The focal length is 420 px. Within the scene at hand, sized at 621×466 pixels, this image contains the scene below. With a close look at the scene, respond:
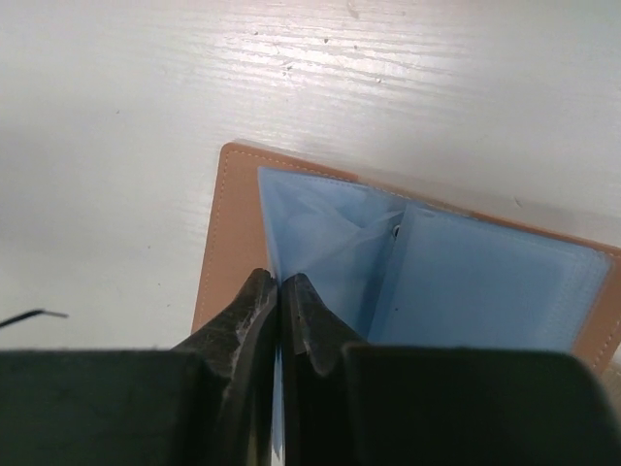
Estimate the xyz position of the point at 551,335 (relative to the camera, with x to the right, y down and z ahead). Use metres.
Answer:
(0.090, 0.038, 0.161)

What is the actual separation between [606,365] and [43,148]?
0.848 ft

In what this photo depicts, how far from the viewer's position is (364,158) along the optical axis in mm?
170

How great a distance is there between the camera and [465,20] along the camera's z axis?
153 mm

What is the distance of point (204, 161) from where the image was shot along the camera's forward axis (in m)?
0.181

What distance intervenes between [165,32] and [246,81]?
0.041 m

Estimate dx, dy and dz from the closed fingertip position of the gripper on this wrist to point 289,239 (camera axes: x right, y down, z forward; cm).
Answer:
(0.3, -1.5, 0.7)

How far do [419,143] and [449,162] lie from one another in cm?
1.4

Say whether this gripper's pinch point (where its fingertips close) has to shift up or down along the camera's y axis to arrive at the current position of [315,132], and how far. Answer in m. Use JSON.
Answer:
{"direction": "up", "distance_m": 0.058}

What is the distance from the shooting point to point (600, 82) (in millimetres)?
151

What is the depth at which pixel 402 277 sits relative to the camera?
167 millimetres

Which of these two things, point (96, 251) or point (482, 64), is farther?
point (96, 251)

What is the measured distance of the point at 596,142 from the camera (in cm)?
15.5

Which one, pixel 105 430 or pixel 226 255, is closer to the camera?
pixel 105 430

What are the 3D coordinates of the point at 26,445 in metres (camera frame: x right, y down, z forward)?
(-0.020, 0.015, 0.028)

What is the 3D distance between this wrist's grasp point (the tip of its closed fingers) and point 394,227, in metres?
0.050

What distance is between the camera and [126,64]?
0.177 metres

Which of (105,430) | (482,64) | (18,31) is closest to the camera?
(105,430)

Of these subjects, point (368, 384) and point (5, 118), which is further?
point (5, 118)

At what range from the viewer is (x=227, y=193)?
18.1 cm

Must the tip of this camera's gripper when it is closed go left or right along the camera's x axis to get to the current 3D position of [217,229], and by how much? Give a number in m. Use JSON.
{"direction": "left", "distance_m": 0.031}

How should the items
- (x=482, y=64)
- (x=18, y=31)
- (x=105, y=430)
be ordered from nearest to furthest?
(x=105, y=430), (x=482, y=64), (x=18, y=31)

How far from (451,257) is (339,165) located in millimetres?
57

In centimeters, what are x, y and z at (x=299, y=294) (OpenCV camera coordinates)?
(-0.3, 1.7, 11.3)

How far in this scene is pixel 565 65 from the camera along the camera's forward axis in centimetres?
15.1

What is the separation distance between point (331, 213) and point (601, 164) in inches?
3.90

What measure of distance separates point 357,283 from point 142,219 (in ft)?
0.344
